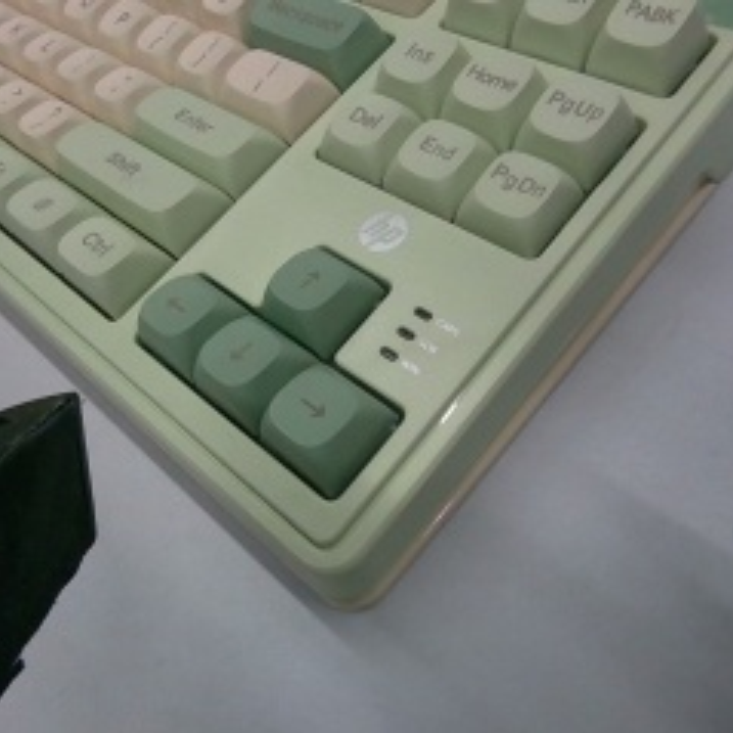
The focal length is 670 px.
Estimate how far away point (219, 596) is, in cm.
12.8
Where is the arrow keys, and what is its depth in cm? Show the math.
Position in the image: (262, 357)
Edge pixels: (215, 404), (277, 336)
Span in pixels = √((277 - 215)² + (404 - 336)²) = 92 px
Actual span ≈ 1.7 cm
Depth = focal length · actual span / span in pixels = 670 · 1.7 / 92 = 12.4 cm
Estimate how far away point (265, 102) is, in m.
0.153
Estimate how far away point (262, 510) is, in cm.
11.2
